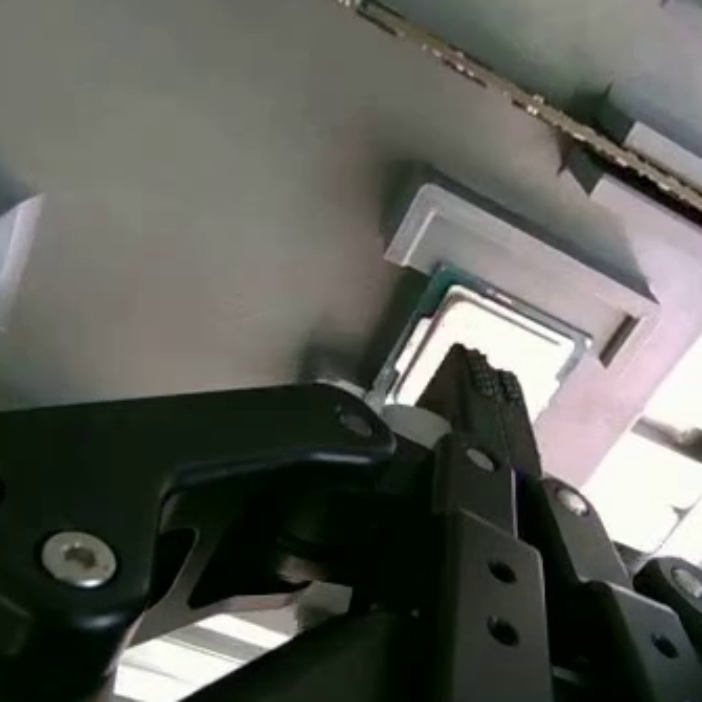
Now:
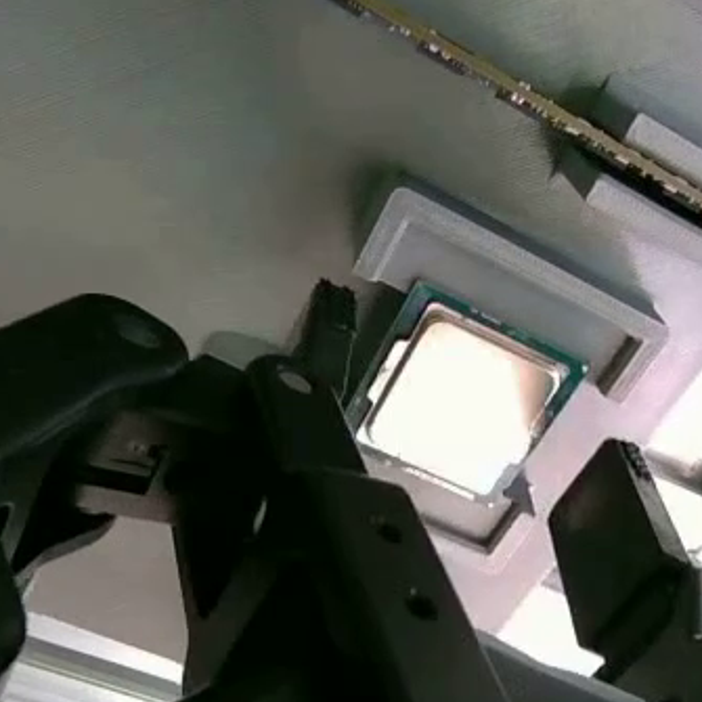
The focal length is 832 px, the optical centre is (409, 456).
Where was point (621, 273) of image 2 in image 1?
[620, 259]
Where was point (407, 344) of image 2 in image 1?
[431, 322]
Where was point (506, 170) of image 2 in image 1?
[519, 168]
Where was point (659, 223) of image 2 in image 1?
[653, 216]
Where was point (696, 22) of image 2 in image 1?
[688, 37]
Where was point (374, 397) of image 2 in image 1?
[401, 368]
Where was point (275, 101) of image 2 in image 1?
[316, 107]
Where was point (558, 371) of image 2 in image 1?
[565, 346]
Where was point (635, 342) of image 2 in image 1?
[633, 320]
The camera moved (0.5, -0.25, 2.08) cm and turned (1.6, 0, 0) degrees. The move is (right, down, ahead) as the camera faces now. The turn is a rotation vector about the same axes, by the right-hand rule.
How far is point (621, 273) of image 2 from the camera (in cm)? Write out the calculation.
Match in image 1: (620, 259)
Lens distortion: small
With the camera's turn undone = (620, 259) rotated by (-1.6, 0, 0) degrees = (619, 283)
Disparity in y = 283 − 273 = 10 px
Pixels from centre = 283 − 456 = -173 px
Depth = (focal length × move down − pixels from centre × move ahead) ÷ disparity = (832 × (-0.25) − (-173) × 2.08) ÷ 10 = (-208 − (-359.84)) ÷ 10 = 151.84 ÷ 10 = 15.2 cm
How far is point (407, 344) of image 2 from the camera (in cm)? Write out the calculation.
Match in image 1: (431, 322)
Lens distortion: small
With the camera's turn undone = (431, 322) rotated by (-1.6, 0, 0) degrees = (431, 346)
Disparity in x = 431 − 407 = 24 px
Pixels from centre = 431 − 409 = 22 px
Depth = (focal length × move right − pixels from centre × move ahead) ÷ disparity = (832 × 0.5 − 22 × 2.08) ÷ 24 = (416 − 45.76) ÷ 24 = 370.24 ÷ 24 = 15.4 cm
